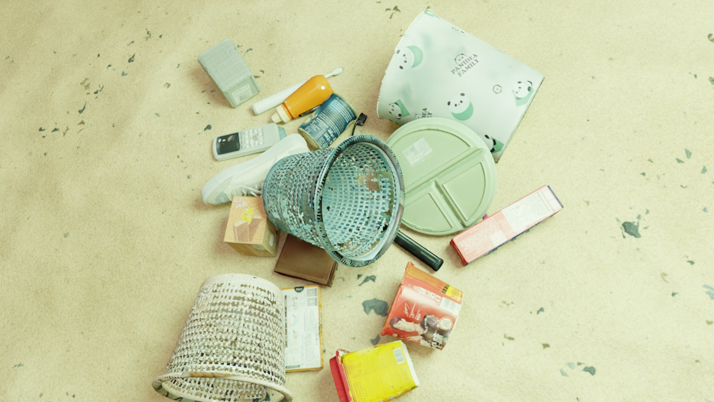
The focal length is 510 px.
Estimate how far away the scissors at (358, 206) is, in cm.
101.9
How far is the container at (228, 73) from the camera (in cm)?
116.0
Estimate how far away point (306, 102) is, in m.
1.090
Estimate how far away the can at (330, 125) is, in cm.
108.2
